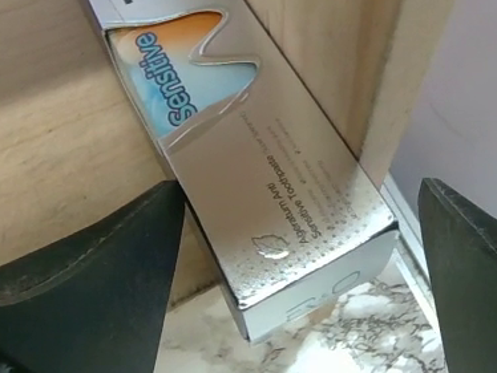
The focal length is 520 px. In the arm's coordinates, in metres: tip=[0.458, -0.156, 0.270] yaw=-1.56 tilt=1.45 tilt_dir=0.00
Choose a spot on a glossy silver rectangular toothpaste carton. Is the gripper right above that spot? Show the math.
Glossy silver rectangular toothpaste carton: at (298, 227)
Going straight down, the gripper lands at: (300, 192)
Error right in the image: about 0.000 m
Error up in the image: about -0.012 m
Image right, in the arm's axes = (cos(yaw), sin(yaw)) = (cos(-1.56), sin(-1.56)) = (0.011, -1.000)
Image up, in the arm's axes = (-sin(yaw), cos(yaw)) = (1.000, 0.011)
Move = error right * image right + error up * image up = 0.000 * (0.011, -1.000) + (-0.012) * (1.000, 0.011) = (-0.012, 0.000) m
New position = tip + move = (0.458, -0.156) + (-0.012, 0.000) = (0.446, -0.156) m
Length of the move = sqrt((-0.012)^2 + 0.000^2) = 0.012 m
Lined up (within 0.02 m)? 0.012 < 0.02, so yes
